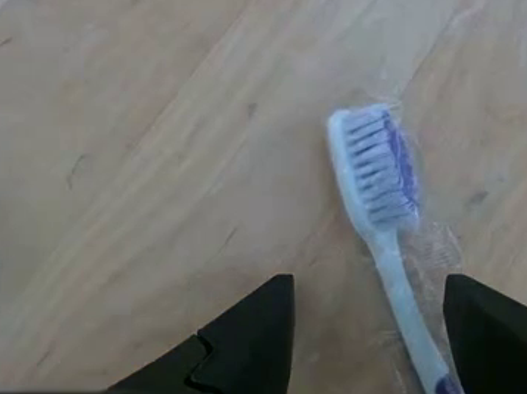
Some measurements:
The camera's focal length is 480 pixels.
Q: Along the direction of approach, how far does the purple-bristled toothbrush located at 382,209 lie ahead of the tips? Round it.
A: 1 cm
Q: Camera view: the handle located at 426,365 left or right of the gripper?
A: right
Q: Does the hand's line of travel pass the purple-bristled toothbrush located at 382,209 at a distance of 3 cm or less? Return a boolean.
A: true
